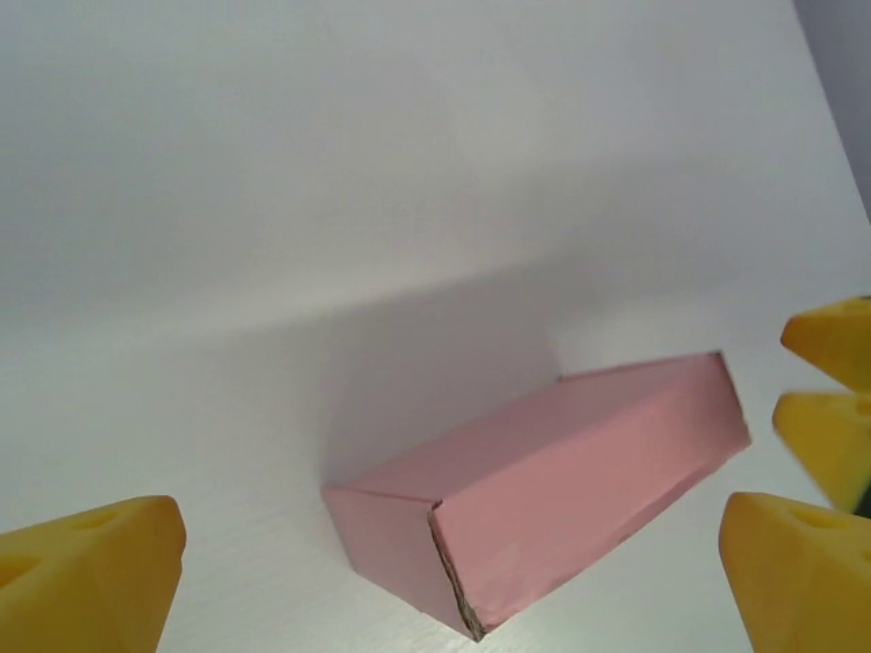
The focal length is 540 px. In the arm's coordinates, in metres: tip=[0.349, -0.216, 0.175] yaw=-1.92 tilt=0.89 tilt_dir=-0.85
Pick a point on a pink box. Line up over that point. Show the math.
Pink box: at (477, 523)
Spot straight below the gripper: (254, 500)
Gap right in the picture ≈ 0.041 m
Gap up in the picture ≈ -0.004 m
Picture right, in the arm's axes = (cos(yaw), sin(yaw)) = (cos(-1.92), sin(-1.92)) = (-0.342, -0.940)
Picture up, in the arm's axes = (-sin(yaw), cos(yaw)) = (0.940, -0.342)
Move = gap right × picture right + gap up × picture up = 0.041 × (-0.342, -0.940) + (-0.004) × (0.940, -0.342) = (-0.018, -0.037) m
Target = tip + move = (0.349, -0.216) + (-0.018, -0.037) = (0.331, -0.253) m
Length of the move = √((-0.018)² + (-0.037)²) = 0.041 m
Lined up before the move (within 0.02 m)? 0.041 ≥ 0.02, so no
